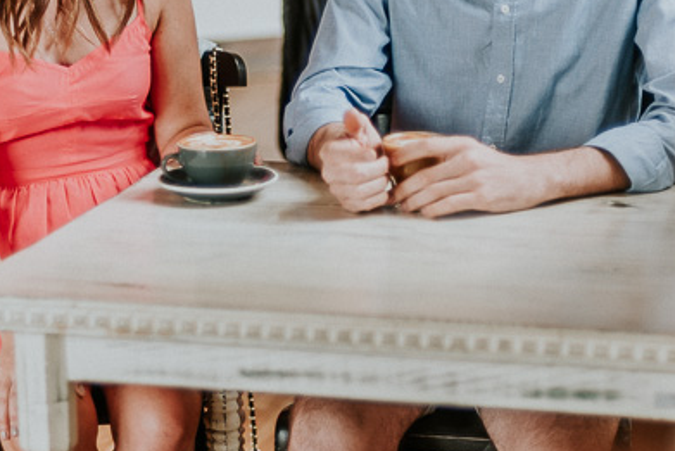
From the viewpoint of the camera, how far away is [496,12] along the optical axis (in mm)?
1861

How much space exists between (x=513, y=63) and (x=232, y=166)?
41 centimetres

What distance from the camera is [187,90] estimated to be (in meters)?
2.03

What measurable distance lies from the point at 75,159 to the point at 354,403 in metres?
0.49

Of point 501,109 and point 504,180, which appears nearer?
point 504,180

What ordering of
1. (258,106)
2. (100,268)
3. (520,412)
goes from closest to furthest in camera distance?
(100,268)
(520,412)
(258,106)

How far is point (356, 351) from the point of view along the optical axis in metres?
1.30

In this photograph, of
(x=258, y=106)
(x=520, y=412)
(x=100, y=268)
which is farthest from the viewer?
(x=258, y=106)

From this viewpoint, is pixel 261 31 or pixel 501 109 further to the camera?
pixel 261 31

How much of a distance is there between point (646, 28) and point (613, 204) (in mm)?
300

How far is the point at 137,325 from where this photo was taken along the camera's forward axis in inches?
51.3

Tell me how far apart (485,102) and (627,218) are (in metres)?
0.37

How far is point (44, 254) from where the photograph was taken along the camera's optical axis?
57.3 inches

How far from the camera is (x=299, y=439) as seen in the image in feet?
5.90

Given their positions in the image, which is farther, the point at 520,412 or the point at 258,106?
the point at 258,106

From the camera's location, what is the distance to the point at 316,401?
1.78 meters

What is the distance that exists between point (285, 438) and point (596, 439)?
1.24 feet

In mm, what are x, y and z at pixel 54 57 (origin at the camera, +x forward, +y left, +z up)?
(1923, 351, 208)

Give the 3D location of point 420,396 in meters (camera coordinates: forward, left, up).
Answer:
(1.30, -0.07, -0.14)

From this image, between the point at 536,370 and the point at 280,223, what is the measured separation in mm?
384

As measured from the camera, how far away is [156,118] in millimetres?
2050

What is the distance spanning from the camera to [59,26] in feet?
6.34

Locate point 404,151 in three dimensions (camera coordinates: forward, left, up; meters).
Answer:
(1.60, -0.07, 0.08)
